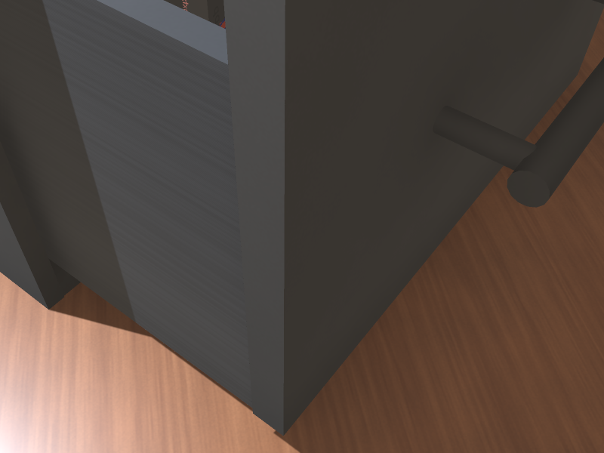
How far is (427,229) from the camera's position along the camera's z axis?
9.07 inches

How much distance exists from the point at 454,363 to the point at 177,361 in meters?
0.095

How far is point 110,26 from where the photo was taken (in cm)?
13.2

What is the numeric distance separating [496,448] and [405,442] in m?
0.028

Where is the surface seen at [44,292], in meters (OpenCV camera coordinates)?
(-0.090, 0.023, 0.238)

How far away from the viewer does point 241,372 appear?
20.1 centimetres

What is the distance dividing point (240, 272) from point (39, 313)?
0.115 meters

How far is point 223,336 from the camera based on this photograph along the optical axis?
19.2cm

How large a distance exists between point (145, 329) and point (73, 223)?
4.9 centimetres

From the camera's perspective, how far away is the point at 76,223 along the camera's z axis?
0.689ft

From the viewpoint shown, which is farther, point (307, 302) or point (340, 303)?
point (340, 303)

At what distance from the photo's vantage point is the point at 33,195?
0.219 metres

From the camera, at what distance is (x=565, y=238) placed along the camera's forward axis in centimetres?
27.2

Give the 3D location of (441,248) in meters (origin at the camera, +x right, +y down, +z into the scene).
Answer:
(0.055, 0.008, 0.268)

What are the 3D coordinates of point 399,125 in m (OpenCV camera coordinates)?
(0.023, -0.024, 0.159)

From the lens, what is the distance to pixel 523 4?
0.645 feet

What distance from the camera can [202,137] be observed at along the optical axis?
5.36 inches

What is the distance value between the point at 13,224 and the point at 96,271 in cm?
3.0

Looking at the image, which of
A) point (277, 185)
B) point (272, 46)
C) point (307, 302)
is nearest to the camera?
point (272, 46)

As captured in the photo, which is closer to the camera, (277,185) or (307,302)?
(277,185)

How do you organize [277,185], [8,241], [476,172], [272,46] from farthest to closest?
[476,172], [8,241], [277,185], [272,46]
